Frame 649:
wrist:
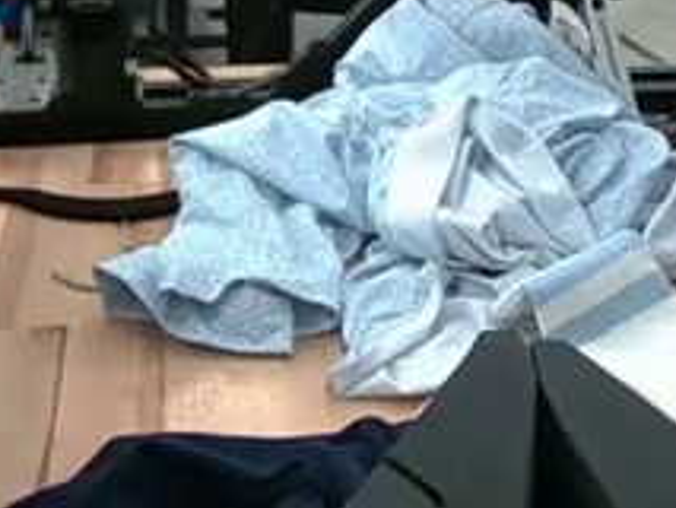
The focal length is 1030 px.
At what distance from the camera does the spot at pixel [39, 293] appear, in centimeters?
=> 59.7 centimetres.
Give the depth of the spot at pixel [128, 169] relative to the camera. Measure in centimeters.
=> 78.6 centimetres.
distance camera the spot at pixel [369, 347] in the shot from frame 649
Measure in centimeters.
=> 51.5 centimetres.
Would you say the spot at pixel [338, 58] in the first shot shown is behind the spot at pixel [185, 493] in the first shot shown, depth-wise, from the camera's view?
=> Yes.
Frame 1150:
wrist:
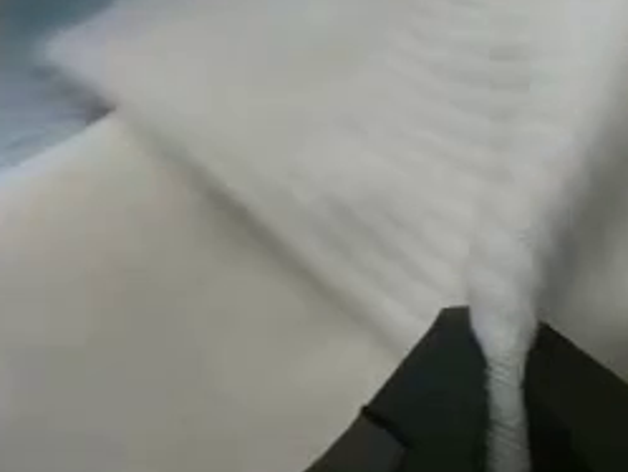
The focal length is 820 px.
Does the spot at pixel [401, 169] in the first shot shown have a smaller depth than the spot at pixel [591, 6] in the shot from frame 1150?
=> No.
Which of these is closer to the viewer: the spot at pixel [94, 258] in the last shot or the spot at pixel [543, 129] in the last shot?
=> The spot at pixel [543, 129] in the last shot.
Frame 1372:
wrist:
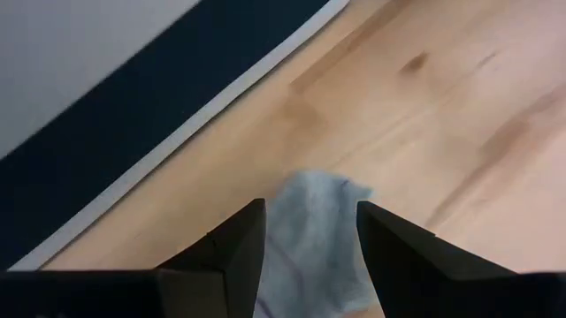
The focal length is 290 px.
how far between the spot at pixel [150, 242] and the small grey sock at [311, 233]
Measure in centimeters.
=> 10.0 centimetres.
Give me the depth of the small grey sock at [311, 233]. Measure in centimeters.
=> 15.2 centimetres.
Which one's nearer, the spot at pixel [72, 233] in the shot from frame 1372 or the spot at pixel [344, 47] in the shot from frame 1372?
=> The spot at pixel [72, 233] in the shot from frame 1372.
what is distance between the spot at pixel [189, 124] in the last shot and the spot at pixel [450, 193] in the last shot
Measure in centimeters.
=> 15.7 centimetres.
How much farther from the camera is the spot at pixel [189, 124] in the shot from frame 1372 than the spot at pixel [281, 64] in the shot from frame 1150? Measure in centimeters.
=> 3.0 centimetres.
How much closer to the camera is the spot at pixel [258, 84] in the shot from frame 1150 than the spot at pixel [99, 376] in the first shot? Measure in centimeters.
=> 37.0 centimetres.
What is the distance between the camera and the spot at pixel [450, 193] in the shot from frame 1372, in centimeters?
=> 16.1 centimetres.
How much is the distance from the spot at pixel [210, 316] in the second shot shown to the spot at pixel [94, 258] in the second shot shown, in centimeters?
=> 2.2 centimetres.
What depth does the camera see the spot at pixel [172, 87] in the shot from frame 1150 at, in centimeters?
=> 14.5 centimetres.
